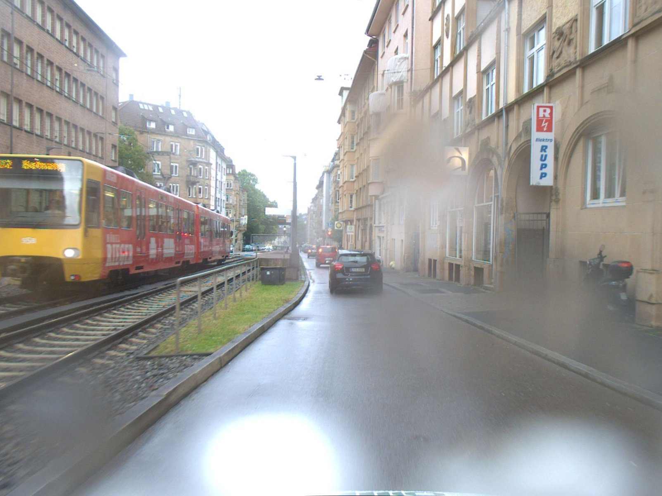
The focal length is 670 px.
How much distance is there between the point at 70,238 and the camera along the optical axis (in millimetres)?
17001

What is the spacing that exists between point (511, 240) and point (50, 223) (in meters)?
13.0

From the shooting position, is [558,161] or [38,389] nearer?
[38,389]

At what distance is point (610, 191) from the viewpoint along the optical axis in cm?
1438

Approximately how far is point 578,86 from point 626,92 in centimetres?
246

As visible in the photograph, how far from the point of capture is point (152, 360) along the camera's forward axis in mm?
8658

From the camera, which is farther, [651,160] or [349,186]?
[349,186]

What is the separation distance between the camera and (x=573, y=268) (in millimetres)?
15409

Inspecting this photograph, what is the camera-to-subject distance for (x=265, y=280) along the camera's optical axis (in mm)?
24560

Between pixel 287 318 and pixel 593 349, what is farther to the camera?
pixel 287 318

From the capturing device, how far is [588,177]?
1493cm

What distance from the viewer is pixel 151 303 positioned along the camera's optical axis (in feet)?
61.4

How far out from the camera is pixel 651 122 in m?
11.8

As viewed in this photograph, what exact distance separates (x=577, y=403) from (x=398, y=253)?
117 feet

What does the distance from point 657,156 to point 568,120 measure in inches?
178

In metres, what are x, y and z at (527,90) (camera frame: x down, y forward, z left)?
(-4.38, 19.27, -5.73)

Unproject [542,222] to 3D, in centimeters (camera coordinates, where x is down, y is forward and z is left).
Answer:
(-76, 2052, -656)

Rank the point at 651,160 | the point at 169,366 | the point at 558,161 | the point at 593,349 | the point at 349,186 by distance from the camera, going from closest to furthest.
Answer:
1. the point at 169,366
2. the point at 593,349
3. the point at 651,160
4. the point at 558,161
5. the point at 349,186

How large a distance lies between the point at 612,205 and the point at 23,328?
11.7 m

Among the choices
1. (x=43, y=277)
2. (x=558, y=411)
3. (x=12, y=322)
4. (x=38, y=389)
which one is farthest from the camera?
(x=43, y=277)

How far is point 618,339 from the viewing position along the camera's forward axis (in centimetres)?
1040

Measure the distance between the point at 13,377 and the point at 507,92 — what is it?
16535mm

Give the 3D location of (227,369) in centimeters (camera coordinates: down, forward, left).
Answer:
(145, 844, 130)
